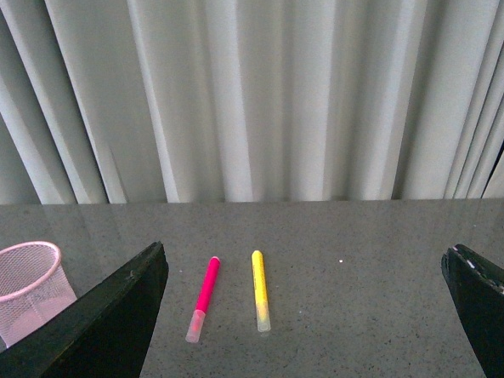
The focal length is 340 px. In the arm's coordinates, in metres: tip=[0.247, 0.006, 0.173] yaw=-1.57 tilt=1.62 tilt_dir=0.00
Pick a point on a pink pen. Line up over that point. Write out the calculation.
Pink pen: pixel (201, 309)
Spot straight below the gripper: below the image
Gap right in the image ≈ -0.107 m
Gap up in the image ≈ 0.228 m
Image right, in the arm's axes = (cos(yaw), sin(yaw)) = (cos(-1.57), sin(-1.57)) = (0.001, -1.000)
Image up, in the arm's axes = (-sin(yaw), cos(yaw)) = (1.000, 0.001)
Move = gap right * image right + gap up * image up = -0.107 * (0.001, -1.000) + 0.228 * (1.000, 0.001) = (0.228, 0.107) m
New position = tip + move = (0.247, 0.006) + (0.228, 0.107) = (0.475, 0.113) m
Length of the move = sqrt(0.228^2 + 0.107^2) = 0.252 m
Lined up to begin with (within 0.02 m)? 0.252 >= 0.02, so no
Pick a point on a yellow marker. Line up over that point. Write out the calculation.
Yellow marker: pixel (259, 282)
Spot straight below the gripper: below the image
Gap right in the image ≈ -0.034 m
Gap up in the image ≈ 0.270 m
Image right, in the arm's axes = (cos(yaw), sin(yaw)) = (cos(-1.57), sin(-1.57)) = (0.001, -1.000)
Image up, in the arm's axes = (-sin(yaw), cos(yaw)) = (1.000, 0.001)
Move = gap right * image right + gap up * image up = -0.034 * (0.001, -1.000) + 0.270 * (1.000, 0.001) = (0.270, 0.034) m
New position = tip + move = (0.247, 0.006) + (0.270, 0.034) = (0.517, 0.040) m
Length of the move = sqrt(0.270^2 + 0.034^2) = 0.272 m
Lined up to begin with (within 0.02 m)? 0.272 >= 0.02, so no
